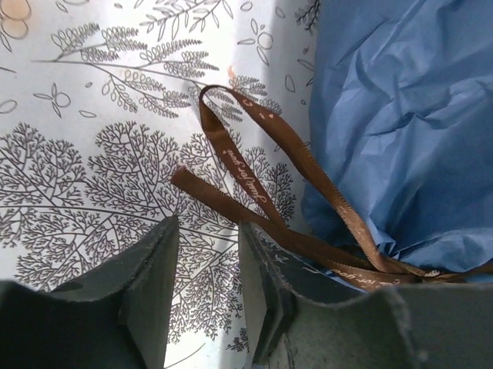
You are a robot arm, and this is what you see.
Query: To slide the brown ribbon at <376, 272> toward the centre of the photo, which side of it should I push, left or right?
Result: right
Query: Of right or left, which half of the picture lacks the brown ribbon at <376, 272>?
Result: left
